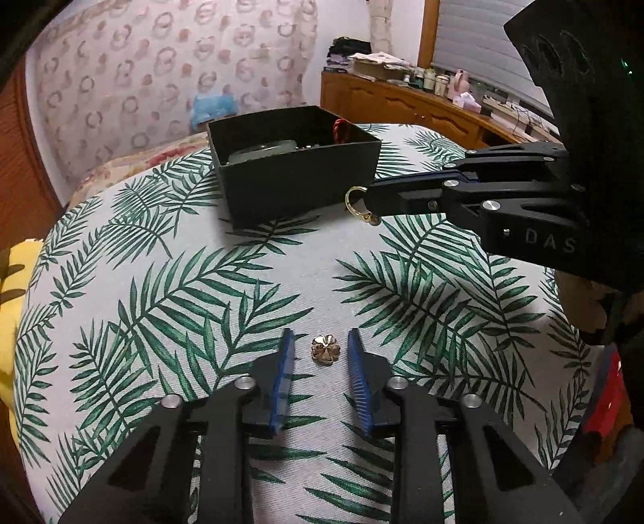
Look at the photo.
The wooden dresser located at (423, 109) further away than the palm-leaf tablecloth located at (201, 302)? Yep
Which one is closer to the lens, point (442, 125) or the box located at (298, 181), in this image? The box located at (298, 181)
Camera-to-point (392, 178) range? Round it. 12 cm
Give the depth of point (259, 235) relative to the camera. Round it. 18 cm
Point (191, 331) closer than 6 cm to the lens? Nope
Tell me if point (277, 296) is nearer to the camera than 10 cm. Nope
